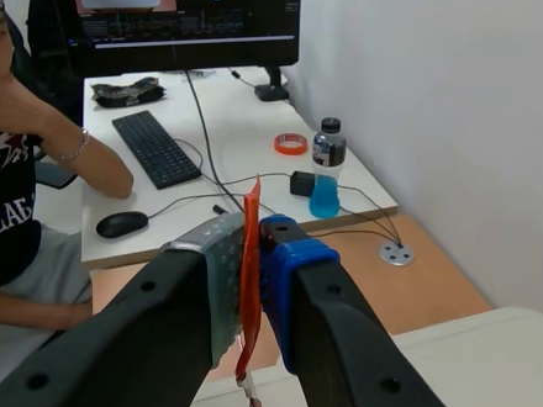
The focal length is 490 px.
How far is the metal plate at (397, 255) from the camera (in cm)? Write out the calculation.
True size ≈ 7.4 cm
Edges: (379, 251), (414, 257)
Size in the image = sqrt((414 - 379)^2 + (257 - 251)^2) = 36 px
Depth = focal length * true size / size in the image = 490 * 7.4 / 36 = 100.7 cm
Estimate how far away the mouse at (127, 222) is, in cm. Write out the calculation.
True size ≈ 10.1 cm
Edges: (98, 232), (146, 216)
Size in the image = sqrt((146 - 98)^2 + (232 - 216)^2) = 51 px
Depth = focal length * true size / size in the image = 490 * 10.1 / 51 = 97.0 cm
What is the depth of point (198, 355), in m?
0.101
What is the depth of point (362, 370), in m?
0.069
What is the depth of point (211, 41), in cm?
129.3
